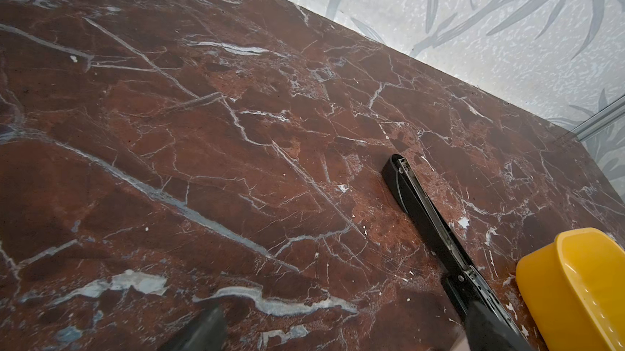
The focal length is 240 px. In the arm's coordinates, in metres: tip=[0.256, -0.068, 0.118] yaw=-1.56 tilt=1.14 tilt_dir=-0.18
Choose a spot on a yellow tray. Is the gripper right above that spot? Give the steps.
Yellow tray: at (614, 309)
Where the gripper would land: (281, 345)
Offset right in the picture ≈ 0.429 m
Offset up in the picture ≈ 0.042 m
Picture right, in the arm's axes = (cos(yaw), sin(yaw)) = (cos(-1.56), sin(-1.56)) = (0.011, -1.000)
Picture up, in the arm's axes = (-sin(yaw), cos(yaw)) = (1.000, 0.011)
Move = offset right × picture right + offset up × picture up = 0.429 × (0.011, -1.000) + 0.042 × (1.000, 0.011) = (0.047, -0.429) m
Target = tip + move = (0.256, -0.068) + (0.047, -0.429) = (0.303, -0.497) m
Distance to move = √(0.047² + (-0.429)²) = 0.432 m
Lined up (within 0.02 m)? 0.432 ≥ 0.02, so no
